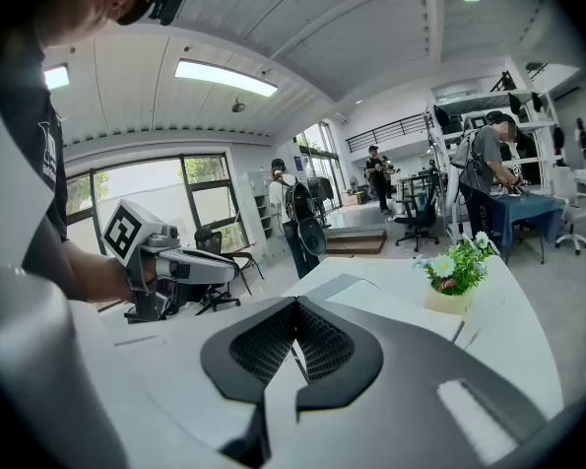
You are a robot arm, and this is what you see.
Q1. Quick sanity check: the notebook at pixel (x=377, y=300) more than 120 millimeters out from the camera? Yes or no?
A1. Yes

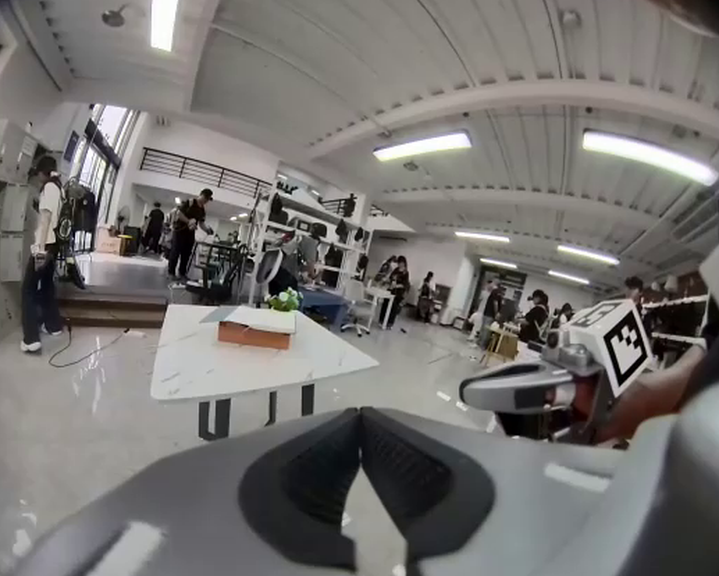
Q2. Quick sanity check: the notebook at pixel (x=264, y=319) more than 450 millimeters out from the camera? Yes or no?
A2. Yes

